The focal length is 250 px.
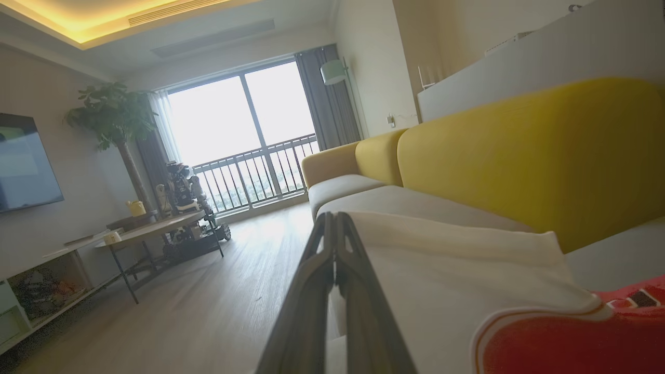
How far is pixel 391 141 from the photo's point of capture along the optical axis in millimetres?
1744

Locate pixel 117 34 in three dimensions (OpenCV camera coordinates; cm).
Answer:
(-224.9, -171.8, 251.5)

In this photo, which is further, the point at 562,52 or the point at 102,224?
the point at 102,224

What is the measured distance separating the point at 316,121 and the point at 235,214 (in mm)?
1841

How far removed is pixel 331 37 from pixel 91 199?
3.420 meters

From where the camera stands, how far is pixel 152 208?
2.967m

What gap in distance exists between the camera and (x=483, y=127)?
838 millimetres

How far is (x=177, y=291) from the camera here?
5.908 feet

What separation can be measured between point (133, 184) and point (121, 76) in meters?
1.623

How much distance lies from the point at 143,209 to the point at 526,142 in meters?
3.173

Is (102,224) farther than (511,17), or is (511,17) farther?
(102,224)

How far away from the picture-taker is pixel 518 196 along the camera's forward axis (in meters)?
0.742

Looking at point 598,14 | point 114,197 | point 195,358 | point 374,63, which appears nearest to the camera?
point 598,14

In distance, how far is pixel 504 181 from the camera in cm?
78.4

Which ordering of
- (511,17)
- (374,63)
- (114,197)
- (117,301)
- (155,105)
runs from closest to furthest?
1. (511,17)
2. (117,301)
3. (374,63)
4. (114,197)
5. (155,105)

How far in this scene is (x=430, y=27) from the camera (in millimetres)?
1772

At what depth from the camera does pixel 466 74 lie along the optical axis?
125.5 centimetres

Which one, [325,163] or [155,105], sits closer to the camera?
[325,163]

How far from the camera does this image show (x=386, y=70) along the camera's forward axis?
2.154m

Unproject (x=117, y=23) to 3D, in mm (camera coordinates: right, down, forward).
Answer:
(-2242, -1821, 2497)

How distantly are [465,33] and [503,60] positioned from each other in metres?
0.679

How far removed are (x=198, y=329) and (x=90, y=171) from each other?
93.65 inches

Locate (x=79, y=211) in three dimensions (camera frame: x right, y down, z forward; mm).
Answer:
(-2348, 125, 2258)
